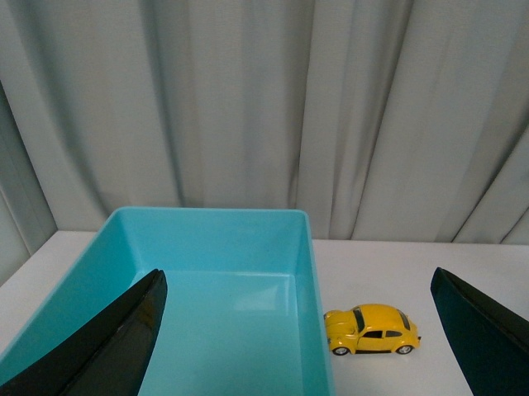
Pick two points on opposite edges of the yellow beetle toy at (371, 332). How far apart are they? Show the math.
True size ≈ 5.1 cm
Endpoints: (371, 303), (372, 353)
Size in pixels = √((372 - 371)² + (353 - 303)²) = 50 px
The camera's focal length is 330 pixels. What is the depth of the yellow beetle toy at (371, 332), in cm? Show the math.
Distance from the camera = focal length × true size / size in pixels = 330 × 5.1 / 50 = 33.7 cm
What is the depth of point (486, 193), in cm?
47.1
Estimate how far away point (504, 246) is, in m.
0.532
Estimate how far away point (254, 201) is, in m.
0.485
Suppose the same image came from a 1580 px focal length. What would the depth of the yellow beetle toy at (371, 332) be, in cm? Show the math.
Distance from the camera = focal length × true size / size in pixels = 1580 × 5.1 / 50 = 161.2 cm
